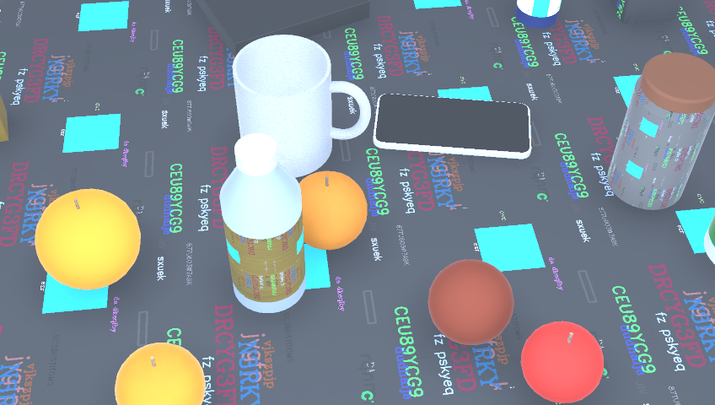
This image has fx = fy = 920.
camera range to the ball at pixel (x=470, y=302) - 68.7 cm
Distance (the mug at pixel (x=294, y=114), the bottle at pixel (x=263, y=228)) - 15.5 cm
the phone at pixel (x=453, y=126) distance from the spot at (x=686, y=129) - 22.5 cm
the phone at pixel (x=453, y=126) camera range - 88.7 cm
the bottle at pixel (x=263, y=228) range from camera - 67.1 cm
the spot at (x=223, y=194) vs the mug at pixel (x=294, y=114) closest - the spot at (x=223, y=194)
camera depth of the spot at (x=147, y=356) - 65.5 cm
